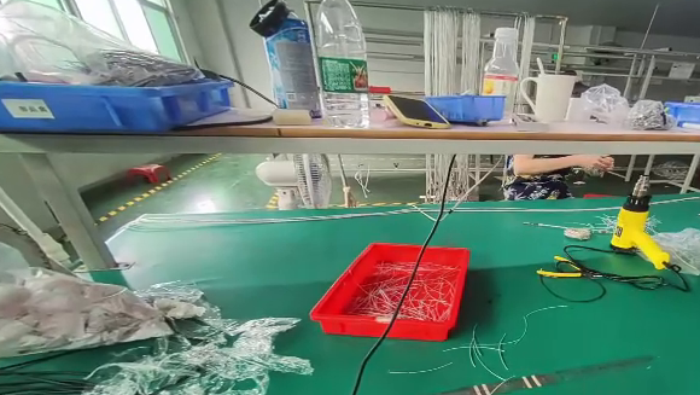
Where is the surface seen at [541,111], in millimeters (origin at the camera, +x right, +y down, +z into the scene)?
(407, -253, 813)

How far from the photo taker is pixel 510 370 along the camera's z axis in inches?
20.61

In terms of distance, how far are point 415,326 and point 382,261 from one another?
1.157 feet

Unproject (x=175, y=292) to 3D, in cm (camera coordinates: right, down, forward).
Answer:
(-33.6, 26.1, 89.7)

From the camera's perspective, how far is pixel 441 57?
7.904 feet

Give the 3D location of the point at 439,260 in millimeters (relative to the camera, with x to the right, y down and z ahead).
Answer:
(215, 205, 942)

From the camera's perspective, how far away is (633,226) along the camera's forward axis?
0.91 meters

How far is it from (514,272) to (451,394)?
45.6 cm

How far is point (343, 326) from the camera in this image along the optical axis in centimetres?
67.3

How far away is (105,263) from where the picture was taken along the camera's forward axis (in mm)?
1054

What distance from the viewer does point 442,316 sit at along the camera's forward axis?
0.70 m

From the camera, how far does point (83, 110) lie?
1.771 ft

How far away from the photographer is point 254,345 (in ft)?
2.20

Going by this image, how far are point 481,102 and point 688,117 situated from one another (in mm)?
594

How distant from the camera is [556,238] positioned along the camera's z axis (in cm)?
105.0
